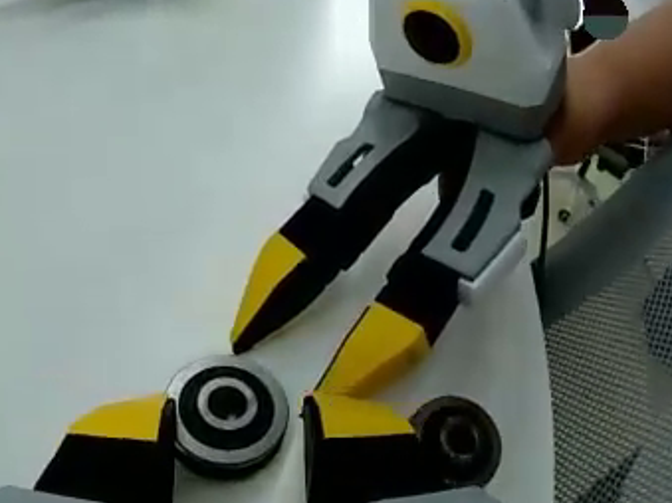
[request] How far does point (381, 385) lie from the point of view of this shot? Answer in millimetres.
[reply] Approx. 139 mm
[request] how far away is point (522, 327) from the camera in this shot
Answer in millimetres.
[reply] Approx. 221 mm
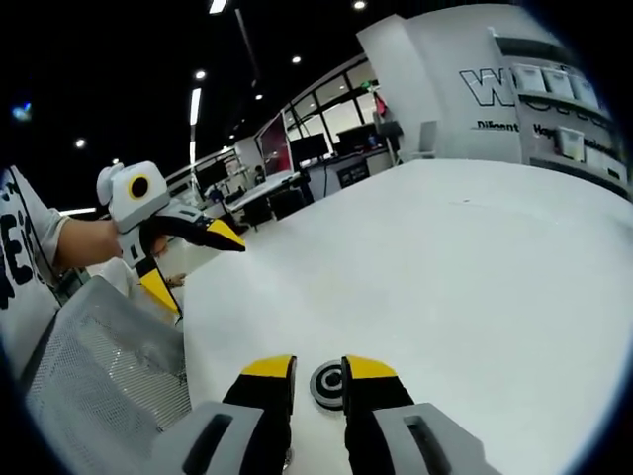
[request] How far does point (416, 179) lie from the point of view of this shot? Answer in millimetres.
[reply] Approx. 586 mm
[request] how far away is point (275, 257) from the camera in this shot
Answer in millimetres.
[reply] Approx. 410 mm
